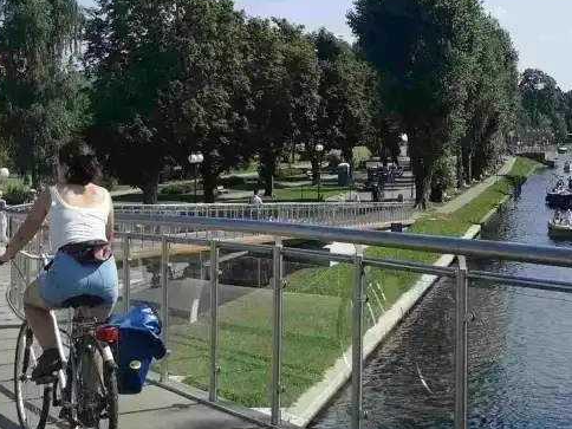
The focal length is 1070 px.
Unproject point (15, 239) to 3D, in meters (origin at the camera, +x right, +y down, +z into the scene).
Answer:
(-1.63, 0.15, 6.58)

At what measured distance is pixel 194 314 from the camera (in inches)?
323

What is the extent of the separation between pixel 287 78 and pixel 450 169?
12992mm

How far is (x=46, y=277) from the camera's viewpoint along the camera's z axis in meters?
6.05

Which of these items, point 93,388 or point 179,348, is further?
point 179,348

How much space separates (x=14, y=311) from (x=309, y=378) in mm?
6227

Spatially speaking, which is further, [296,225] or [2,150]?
[2,150]

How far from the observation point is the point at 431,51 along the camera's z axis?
6085 cm

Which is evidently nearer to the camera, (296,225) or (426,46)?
(296,225)

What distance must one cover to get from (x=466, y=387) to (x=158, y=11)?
174 feet

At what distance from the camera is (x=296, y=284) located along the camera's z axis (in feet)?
23.1

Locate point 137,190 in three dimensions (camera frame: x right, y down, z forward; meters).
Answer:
(-10.70, -1.71, 78.22)

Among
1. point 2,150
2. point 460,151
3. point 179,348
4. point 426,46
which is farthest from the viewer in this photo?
point 460,151

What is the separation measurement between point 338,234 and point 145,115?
5051cm

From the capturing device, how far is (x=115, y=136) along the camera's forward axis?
55.7 meters

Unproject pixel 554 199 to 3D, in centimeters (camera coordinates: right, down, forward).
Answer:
(1845, -106, 7309)

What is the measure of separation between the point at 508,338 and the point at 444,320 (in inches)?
13.9

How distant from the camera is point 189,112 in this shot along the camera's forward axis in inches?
2210

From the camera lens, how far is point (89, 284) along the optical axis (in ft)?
19.7

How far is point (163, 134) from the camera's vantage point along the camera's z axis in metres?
56.9

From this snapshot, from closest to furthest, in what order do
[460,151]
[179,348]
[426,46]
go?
1. [179,348]
2. [426,46]
3. [460,151]

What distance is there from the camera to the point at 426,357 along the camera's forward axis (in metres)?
6.07

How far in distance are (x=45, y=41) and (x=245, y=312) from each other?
44543mm
